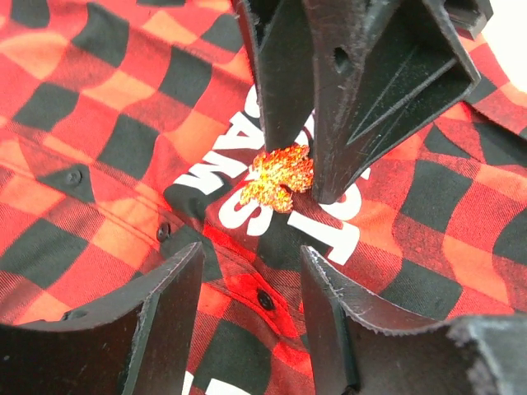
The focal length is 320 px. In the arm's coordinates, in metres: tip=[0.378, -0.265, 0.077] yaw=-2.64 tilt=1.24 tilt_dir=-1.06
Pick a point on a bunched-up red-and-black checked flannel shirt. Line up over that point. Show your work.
Bunched-up red-and-black checked flannel shirt: pixel (132, 137)
Spot straight below the gripper: (255, 272)
Offset right in the image ≈ -0.092 m
Offset up in the image ≈ 0.098 m
Image right, in the arm's axes = (cos(yaw), sin(yaw)) = (cos(-2.64), sin(-2.64)) = (-0.877, -0.481)
Image up, in the arm's axes = (-sin(yaw), cos(yaw)) = (0.481, -0.877)
Move = offset right * image right + offset up * image up = -0.092 * (-0.877, -0.481) + 0.098 * (0.481, -0.877) = (0.128, -0.042) m
Goal = tip + move = (0.378, -0.265) + (0.128, -0.042) = (0.506, -0.307) m
Length of the move = sqrt(0.128^2 + (-0.042)^2) = 0.135 m
Lined up already (within 0.02 m)? 0.135 >= 0.02, so no
